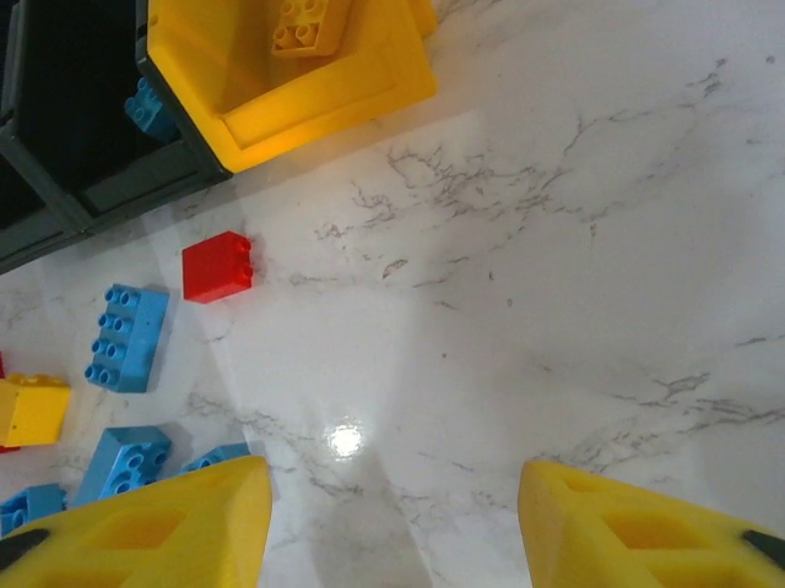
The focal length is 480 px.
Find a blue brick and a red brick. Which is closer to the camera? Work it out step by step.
Blue brick: at (150, 108), depth ≈ 31.4 cm
Red brick: at (218, 266), depth ≈ 26.9 cm
Compare the depths: 26.9 < 31.4
Closer: red brick
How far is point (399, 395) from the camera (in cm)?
22.3
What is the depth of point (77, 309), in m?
0.348
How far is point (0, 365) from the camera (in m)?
0.377
